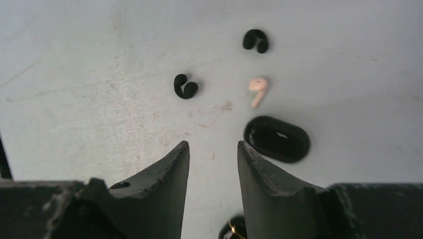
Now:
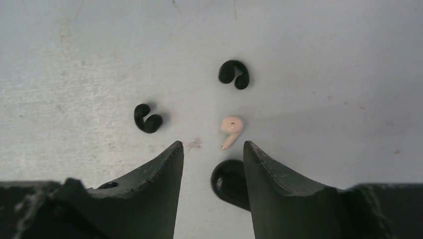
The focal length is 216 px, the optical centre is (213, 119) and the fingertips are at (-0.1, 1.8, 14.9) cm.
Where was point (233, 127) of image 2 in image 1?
[259, 86]
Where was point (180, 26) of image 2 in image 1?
[207, 7]
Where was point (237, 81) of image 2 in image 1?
[259, 46]
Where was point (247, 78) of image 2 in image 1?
[267, 43]
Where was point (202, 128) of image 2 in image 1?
[232, 92]
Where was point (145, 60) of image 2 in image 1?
[181, 38]
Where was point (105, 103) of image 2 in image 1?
[149, 78]
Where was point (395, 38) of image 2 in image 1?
out of view
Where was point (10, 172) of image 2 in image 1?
[74, 145]
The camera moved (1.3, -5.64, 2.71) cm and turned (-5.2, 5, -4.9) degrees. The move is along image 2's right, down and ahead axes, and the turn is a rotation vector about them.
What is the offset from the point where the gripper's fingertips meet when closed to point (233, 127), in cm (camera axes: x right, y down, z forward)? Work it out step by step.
In image 1: (259, 86)
Lens distortion: small
Without the rotation = (259, 86) rotated by (5.2, -5, 4.9) degrees = (244, 70)
Disparity in y = 70 - 127 = -57 px
Pixels from centre = 70 - 119 = -49 px
Depth = (focal length × move down - pixels from centre × move ahead) / disparity = (216 × (-5.64) - (-49) × 2.71) / (-57) = (-1218.24 - (-132.79)) / (-57) = -1085.45 / (-57) = 19.0 cm
Right of the camera = (x - centre x) × depth / focal length = (233 - 213) × 19.0 / 216 = 1.8 cm
Down from the camera = (y - centre y) × depth / focal length = (127 - 119) × 19.0 / 216 = 0.7 cm
From the fingertips = (right, down, depth) - fingertips = (1.8, 0.7, 19.0) - (-0.1, 1.8, 14.9) = (1.9, -1.1, 4.1) cm
Between the fingers? no
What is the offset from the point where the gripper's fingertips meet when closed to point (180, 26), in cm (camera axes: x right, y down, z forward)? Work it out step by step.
In image 1: (207, 7)
Lens distortion: small
Without the rotation = (207, 7) rotated by (5.2, -5, 4.9) degrees = (198, -21)
Disparity in y = -21 - 26 = -47 px
Pixels from centre = -21 - 119 = -140 px
Depth = (focal length × move down - pixels from centre × move ahead) / disparity = (216 × (-5.64) - (-140) × 2.71) / (-47) = (-1218.24 - (-379.4)) / (-47) = -838.84 / (-47) = 17.8 cm
Right of the camera = (x - centre x) × depth / focal length = (180 - 213) × 17.8 / 216 = -2.7 cm
Down from the camera = (y - centre y) × depth / focal length = (26 - 119) × 17.8 / 216 = -7.7 cm
From the fingertips = (right, down, depth) - fingertips = (-2.7, -7.7, 17.8) - (-0.1, 1.8, 14.9) = (-2.6, -9.5, 2.9) cm
Between the fingers? no
